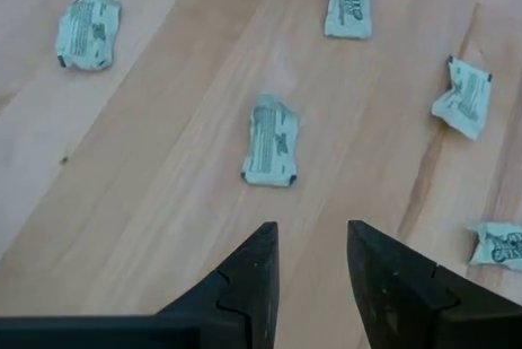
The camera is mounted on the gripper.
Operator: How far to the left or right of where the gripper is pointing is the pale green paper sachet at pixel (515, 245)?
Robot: right 13cm
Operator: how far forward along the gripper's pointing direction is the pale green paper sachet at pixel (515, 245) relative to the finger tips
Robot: approximately 9cm
